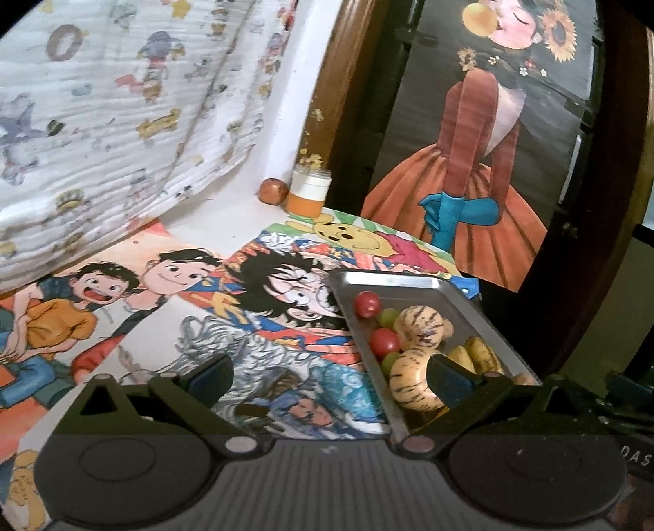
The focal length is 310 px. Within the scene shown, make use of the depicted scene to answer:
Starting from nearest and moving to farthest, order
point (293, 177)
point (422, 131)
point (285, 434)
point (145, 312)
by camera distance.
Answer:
point (285, 434), point (145, 312), point (293, 177), point (422, 131)

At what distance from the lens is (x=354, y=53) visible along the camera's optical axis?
21.54 inches

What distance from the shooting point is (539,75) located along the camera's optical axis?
1.950 feet

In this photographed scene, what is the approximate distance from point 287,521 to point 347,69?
746 millimetres

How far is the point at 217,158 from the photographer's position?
0.419 metres

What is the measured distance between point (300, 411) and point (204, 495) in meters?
0.162

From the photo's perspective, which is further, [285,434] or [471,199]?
[471,199]

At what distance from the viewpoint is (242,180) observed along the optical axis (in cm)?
59.7

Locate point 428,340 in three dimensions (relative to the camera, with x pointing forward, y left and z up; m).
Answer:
(0.273, -0.093, -0.054)

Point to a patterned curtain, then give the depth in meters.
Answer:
(123, 123), 0.221 meters

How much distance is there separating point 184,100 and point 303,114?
1.291 ft

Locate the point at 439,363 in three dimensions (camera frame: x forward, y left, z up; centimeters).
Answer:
(12.3, -4.8, -3.5)

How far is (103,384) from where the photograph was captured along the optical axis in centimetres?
7.2

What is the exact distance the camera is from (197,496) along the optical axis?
40 mm

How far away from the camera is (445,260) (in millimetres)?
633

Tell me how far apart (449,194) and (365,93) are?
1.273ft

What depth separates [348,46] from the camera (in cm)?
53.9

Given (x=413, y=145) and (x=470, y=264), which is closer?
(x=413, y=145)
